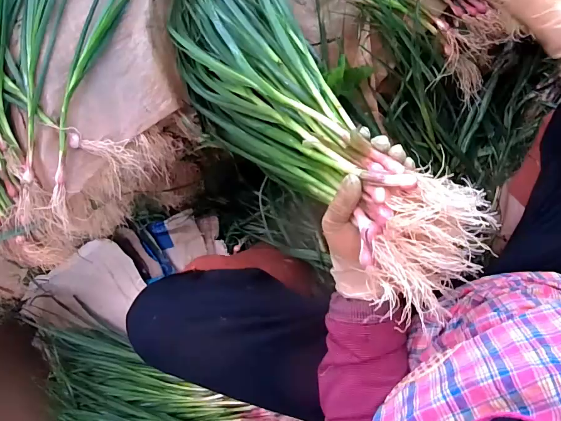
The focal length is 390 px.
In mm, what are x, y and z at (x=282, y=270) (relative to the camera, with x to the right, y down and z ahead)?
(2, 93, 595)

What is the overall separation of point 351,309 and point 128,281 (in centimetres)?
49.2

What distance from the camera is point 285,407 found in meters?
0.40

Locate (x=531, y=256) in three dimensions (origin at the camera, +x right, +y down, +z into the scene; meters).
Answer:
(0.320, 0.070, 0.424)

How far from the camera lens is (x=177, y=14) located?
1.887ft

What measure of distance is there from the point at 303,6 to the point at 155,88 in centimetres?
24.7

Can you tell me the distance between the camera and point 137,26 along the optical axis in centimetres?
50.0

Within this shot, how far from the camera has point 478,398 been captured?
0.23 m

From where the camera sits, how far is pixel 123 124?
0.49 m

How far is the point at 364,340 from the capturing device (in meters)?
0.38

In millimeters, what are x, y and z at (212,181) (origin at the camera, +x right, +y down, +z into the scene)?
(-122, -49, 678)

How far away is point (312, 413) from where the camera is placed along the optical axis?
41.0 cm

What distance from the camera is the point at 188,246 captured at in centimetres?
70.8

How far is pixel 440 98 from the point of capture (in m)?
0.53
